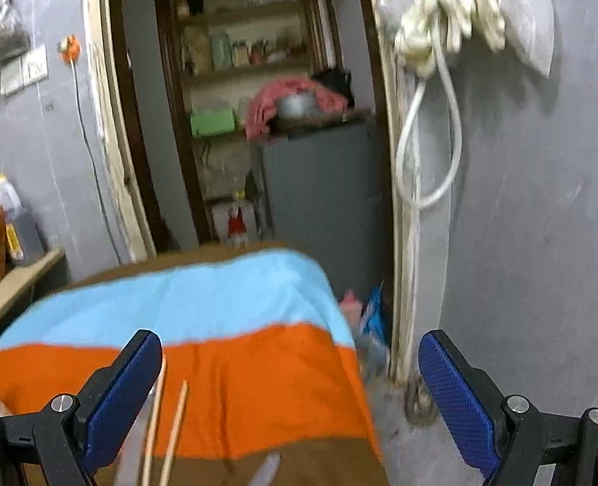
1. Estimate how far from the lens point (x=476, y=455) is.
0.06 meters
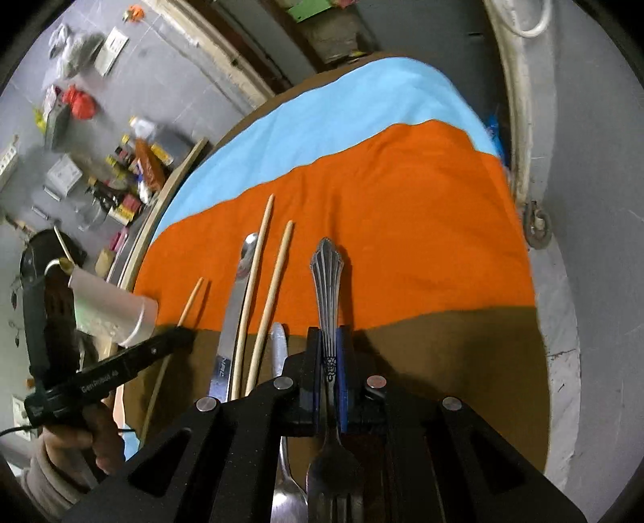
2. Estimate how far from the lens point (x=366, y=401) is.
0.07 meters
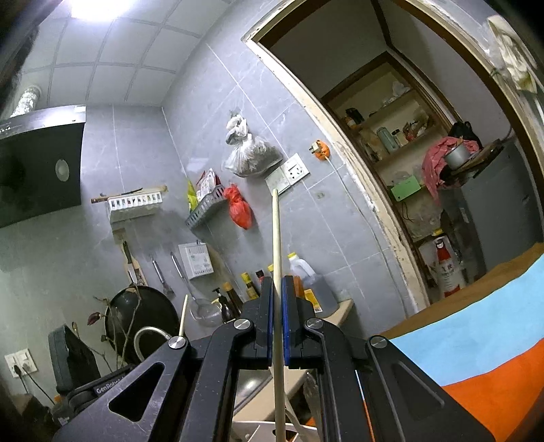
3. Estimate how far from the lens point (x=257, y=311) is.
0.09 meters
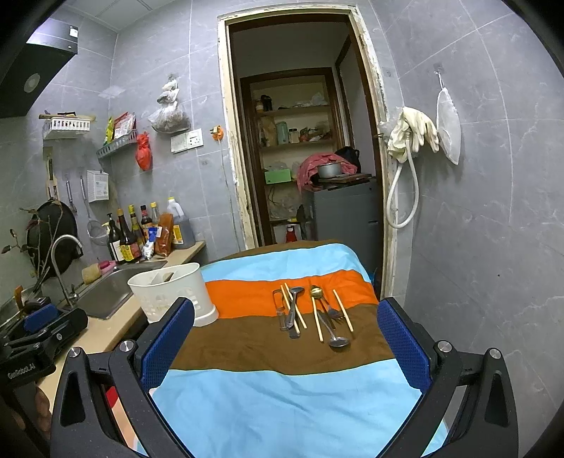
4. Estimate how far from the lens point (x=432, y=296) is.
0.81 meters
